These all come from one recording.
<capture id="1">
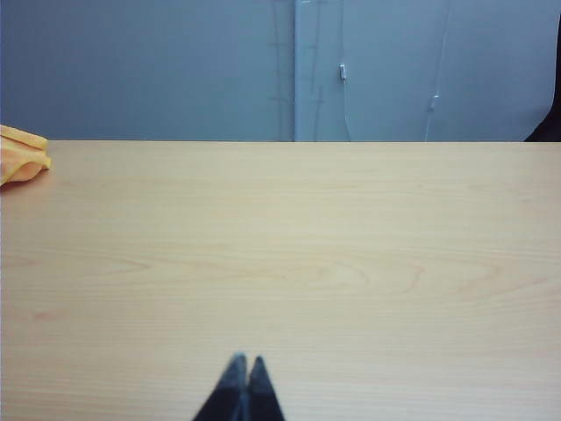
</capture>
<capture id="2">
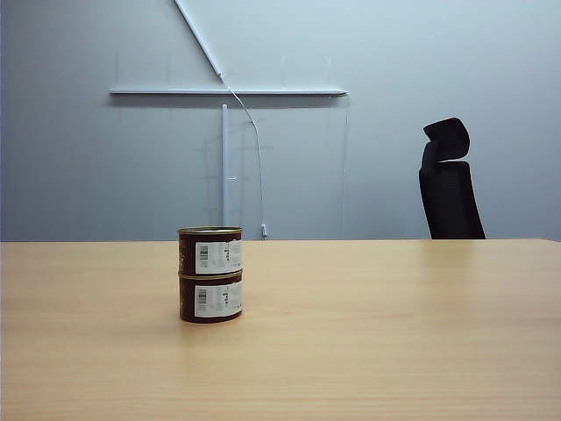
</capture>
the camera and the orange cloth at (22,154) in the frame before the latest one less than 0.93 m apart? yes
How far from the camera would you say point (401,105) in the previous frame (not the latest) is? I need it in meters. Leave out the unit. 2.00
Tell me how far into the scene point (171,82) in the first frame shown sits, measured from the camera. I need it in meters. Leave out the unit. 1.94
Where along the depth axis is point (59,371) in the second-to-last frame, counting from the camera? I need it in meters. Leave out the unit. 0.29
